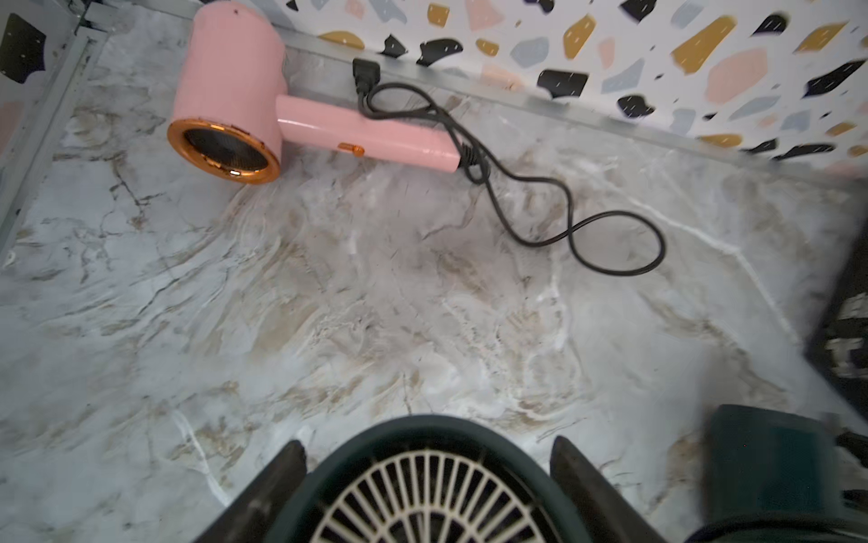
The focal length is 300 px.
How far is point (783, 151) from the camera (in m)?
0.405
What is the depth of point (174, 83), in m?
0.288
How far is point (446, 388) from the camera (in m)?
0.271
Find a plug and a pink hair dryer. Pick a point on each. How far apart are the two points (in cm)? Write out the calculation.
Plug: at (366, 69), depth ~ 30.7 cm
Pink hair dryer: at (236, 116), depth ~ 22.2 cm
Gap in the image plane ~ 11.7 cm
Depth gap = 30.7 - 22.2 = 8.5 cm
Total distance = sqrt(gap in the image plane**2 + depth gap**2) = sqrt(11.7**2 + 8.5**2) = 14.5 cm
